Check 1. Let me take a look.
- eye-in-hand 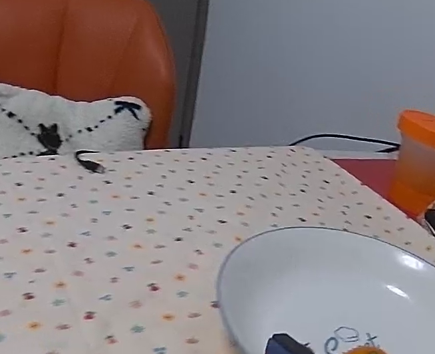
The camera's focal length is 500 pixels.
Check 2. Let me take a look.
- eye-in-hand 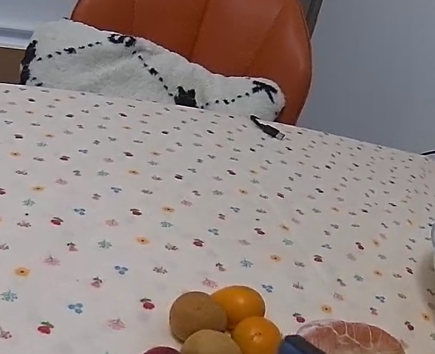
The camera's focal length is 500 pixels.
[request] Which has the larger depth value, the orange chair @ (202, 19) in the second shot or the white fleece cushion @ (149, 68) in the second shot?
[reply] the orange chair
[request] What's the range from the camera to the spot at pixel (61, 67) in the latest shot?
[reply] 32.2 in
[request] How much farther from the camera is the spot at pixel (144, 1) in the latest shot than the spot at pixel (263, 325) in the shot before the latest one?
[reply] 24.9 in
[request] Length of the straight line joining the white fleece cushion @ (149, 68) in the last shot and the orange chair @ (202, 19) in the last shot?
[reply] 8.3 in
